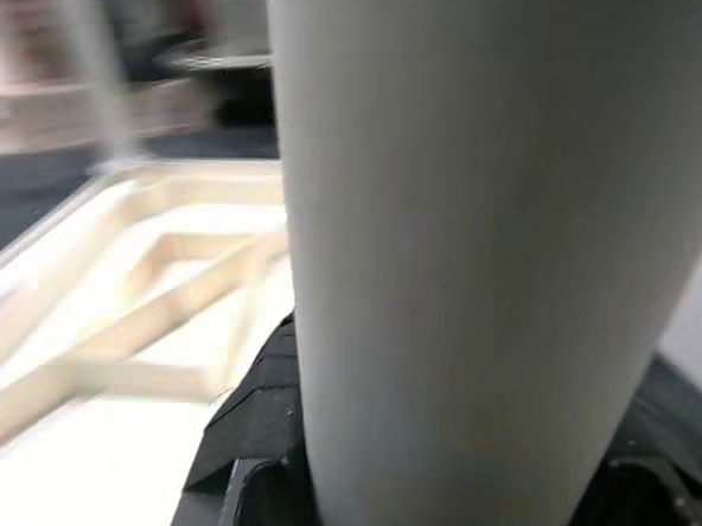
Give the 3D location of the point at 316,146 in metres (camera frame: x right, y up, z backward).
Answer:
(-0.003, 0.011, -0.047)

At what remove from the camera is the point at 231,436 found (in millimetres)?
60

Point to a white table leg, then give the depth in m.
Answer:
(460,257), 0.046 m

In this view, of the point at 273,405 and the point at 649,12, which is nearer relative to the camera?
the point at 649,12

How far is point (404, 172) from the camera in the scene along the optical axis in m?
0.043

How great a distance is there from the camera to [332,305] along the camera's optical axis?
5.4cm

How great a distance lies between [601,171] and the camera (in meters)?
0.041

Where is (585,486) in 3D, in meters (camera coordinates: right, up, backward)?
(0.029, -0.028, -0.059)

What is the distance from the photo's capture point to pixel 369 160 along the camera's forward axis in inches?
1.72

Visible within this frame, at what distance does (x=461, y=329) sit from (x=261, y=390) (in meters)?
0.031

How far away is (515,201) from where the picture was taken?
4.2 centimetres

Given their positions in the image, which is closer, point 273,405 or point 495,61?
point 495,61

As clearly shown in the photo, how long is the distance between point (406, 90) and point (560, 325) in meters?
0.028

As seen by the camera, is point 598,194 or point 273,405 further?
point 273,405

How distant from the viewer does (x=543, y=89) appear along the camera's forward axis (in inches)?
1.49

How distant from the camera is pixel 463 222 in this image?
4.4 centimetres
